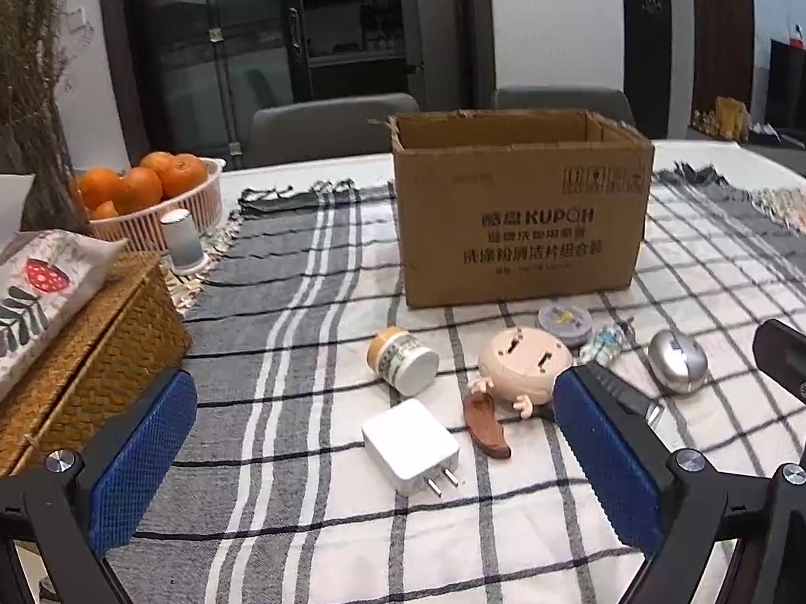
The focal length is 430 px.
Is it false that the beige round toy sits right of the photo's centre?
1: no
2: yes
1
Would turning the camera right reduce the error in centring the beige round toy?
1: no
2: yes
2
